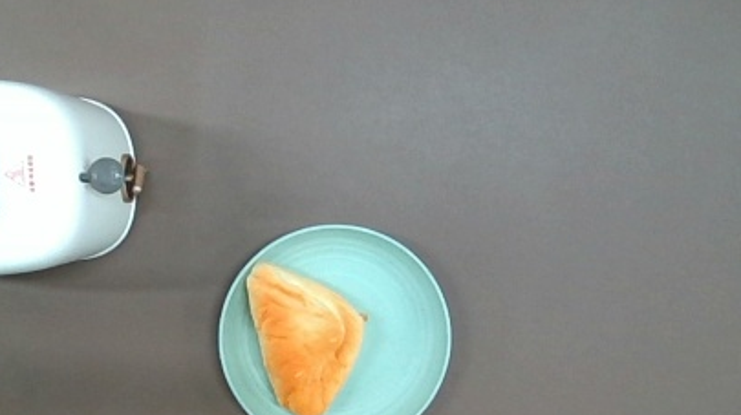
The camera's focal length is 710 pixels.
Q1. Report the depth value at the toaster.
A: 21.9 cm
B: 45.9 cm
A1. B

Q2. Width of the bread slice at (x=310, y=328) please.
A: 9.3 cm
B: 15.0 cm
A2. A

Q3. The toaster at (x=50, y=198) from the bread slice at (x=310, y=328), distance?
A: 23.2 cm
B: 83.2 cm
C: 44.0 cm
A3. A

